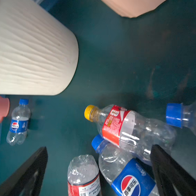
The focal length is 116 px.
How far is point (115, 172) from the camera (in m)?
0.182
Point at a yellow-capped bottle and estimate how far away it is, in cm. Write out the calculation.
Position in the image: (125, 127)
Edges: (118, 147), (138, 113)
Size in the image = √((138 − 118)² + (147 − 113)²) = 39 px
True size ≈ 5.9 cm
Depth = focal length × true size / size in the image = 116 × 5.9 / 39 = 17.5 cm
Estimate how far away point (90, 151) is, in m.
0.275
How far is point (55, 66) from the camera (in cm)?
28.7
